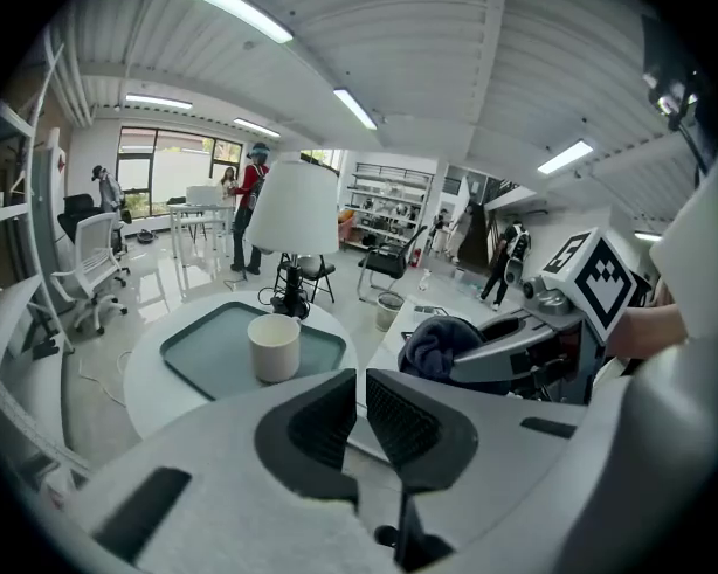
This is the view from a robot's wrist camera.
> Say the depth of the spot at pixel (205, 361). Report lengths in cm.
About 25.5 cm
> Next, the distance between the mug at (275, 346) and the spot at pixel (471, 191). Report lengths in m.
About 5.090 m
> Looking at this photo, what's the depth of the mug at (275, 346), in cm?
About 23.4 cm
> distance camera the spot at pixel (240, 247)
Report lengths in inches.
About 77.5 in
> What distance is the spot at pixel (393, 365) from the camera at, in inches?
About 26.0 in
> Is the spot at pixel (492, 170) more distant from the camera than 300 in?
No
